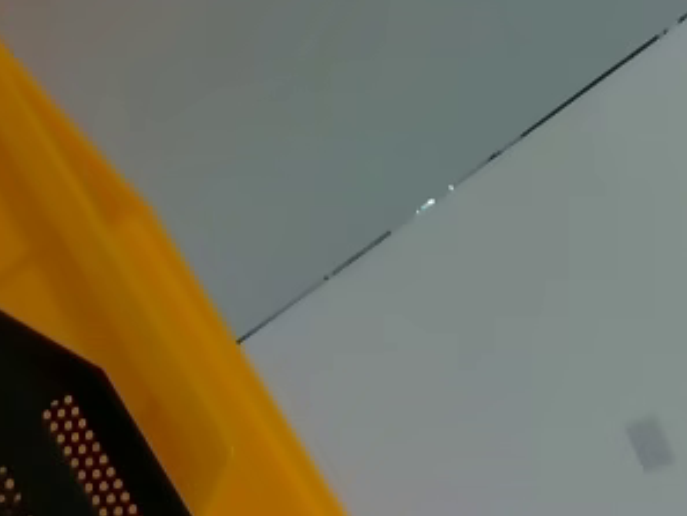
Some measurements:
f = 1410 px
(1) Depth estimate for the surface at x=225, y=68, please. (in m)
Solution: 0.649
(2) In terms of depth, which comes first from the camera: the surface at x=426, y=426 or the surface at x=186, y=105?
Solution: surface at x=186, y=105
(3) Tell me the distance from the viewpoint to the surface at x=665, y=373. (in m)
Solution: 0.865
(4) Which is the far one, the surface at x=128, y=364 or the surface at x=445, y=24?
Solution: surface at x=445, y=24
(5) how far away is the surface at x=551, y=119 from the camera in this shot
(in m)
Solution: 0.890
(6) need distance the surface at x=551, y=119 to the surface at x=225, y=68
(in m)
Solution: 0.305
